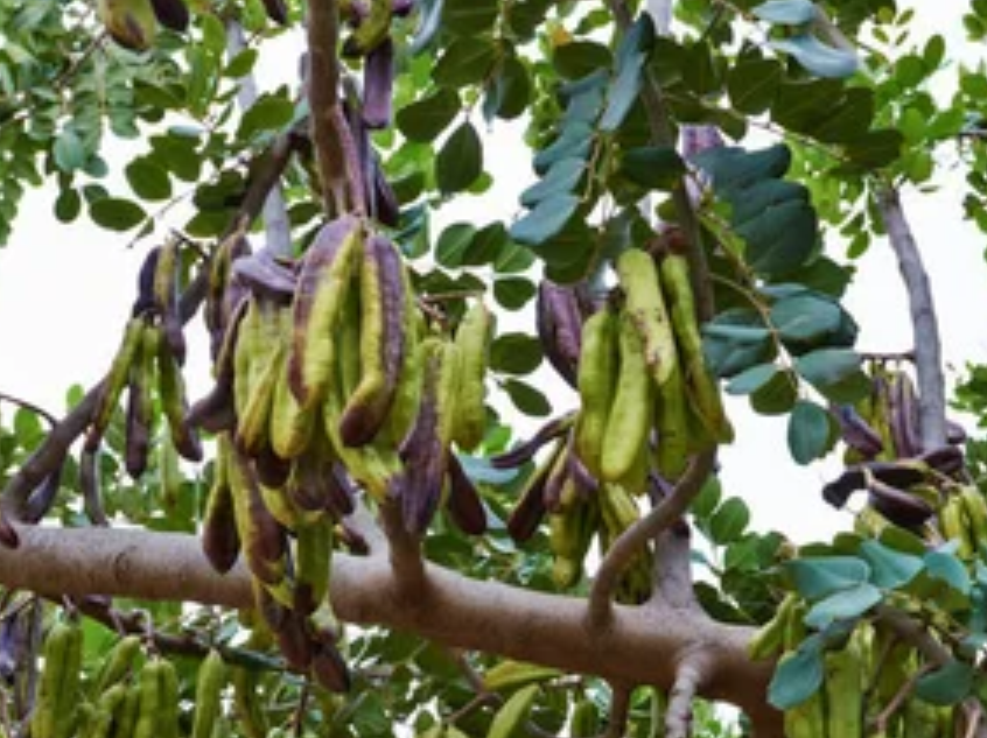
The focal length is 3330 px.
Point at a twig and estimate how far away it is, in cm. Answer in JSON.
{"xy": [614, 8], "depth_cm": 216.1}
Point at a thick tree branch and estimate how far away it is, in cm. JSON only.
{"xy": [922, 323], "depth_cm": 276.7}
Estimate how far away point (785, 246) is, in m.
2.171
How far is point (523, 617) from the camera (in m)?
2.417
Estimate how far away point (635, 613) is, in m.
2.426
